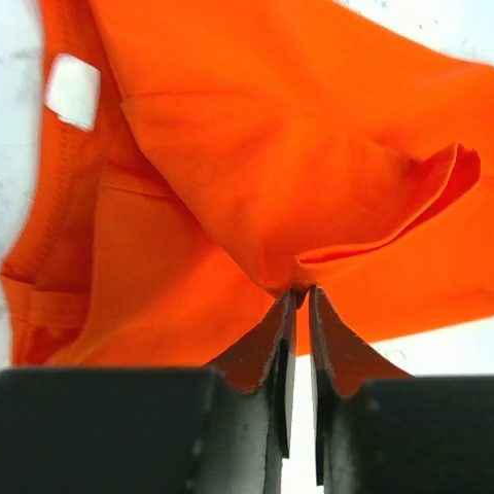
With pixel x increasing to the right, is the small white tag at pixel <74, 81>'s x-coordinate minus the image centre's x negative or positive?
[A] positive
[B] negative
[B]
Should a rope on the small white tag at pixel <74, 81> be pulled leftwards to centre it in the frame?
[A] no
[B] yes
[A]
